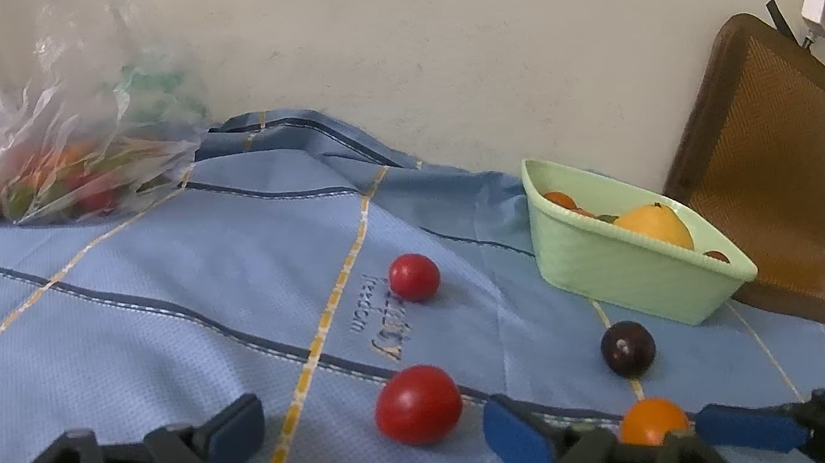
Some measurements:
the red tomato at pixel (419, 404) width, estimated: 0.03 m.
d(the red tomato at pixel (419, 404), the blue cloth at pixel (124, 305)): 0.15 m.
